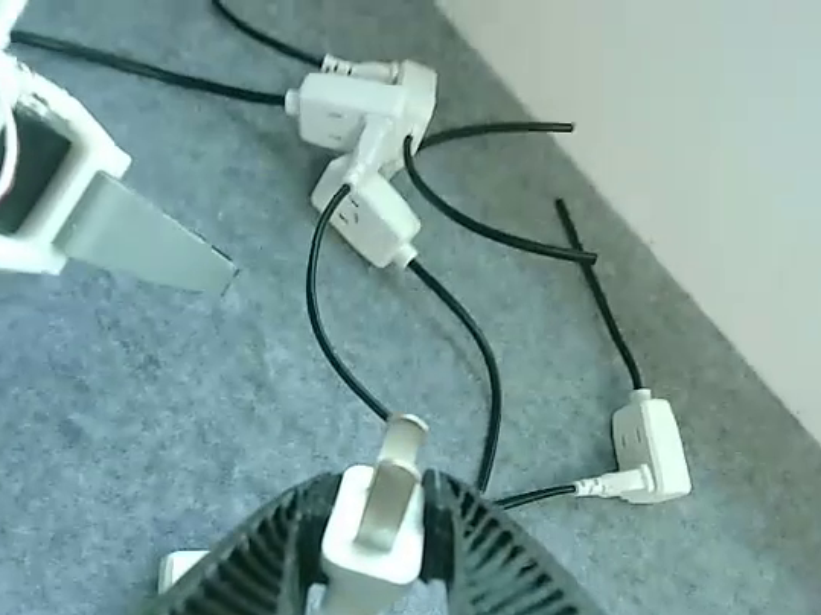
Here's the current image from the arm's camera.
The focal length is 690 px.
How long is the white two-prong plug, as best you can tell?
2.3 centimetres.
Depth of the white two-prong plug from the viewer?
10.9 centimetres.
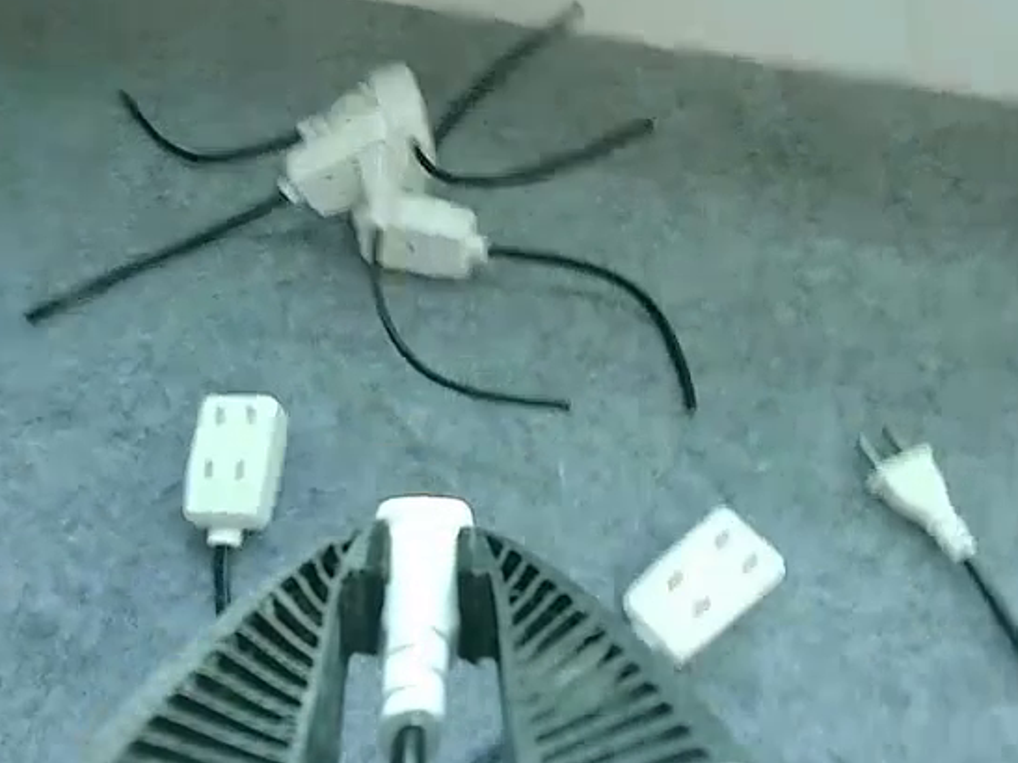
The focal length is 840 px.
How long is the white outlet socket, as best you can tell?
5.6 centimetres.
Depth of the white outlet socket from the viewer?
31.0 centimetres.
